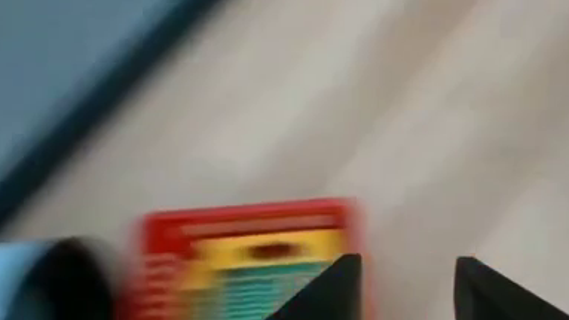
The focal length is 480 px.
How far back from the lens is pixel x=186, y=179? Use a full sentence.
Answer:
The depth of pixel x=186, y=179 is 0.322 m.
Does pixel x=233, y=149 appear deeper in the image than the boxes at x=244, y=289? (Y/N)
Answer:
Y
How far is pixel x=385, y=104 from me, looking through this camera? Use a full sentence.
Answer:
Looking through the camera, pixel x=385, y=104 is about 0.317 m away.
